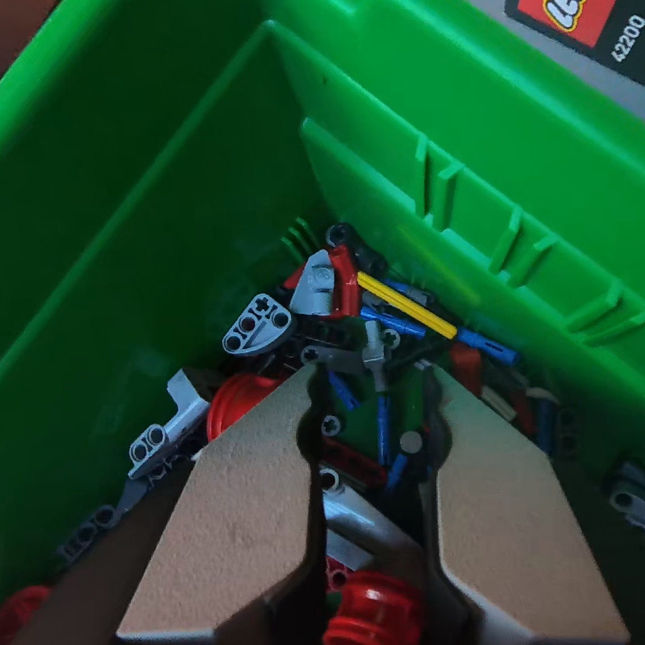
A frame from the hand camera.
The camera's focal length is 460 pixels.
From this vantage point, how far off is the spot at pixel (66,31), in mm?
84 millimetres.
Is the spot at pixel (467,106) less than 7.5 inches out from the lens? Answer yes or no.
Yes.
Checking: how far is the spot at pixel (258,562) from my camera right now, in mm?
69 millimetres.
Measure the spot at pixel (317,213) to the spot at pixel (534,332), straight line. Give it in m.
0.08 metres.
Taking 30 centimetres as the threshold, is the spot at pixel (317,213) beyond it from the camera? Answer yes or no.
No.
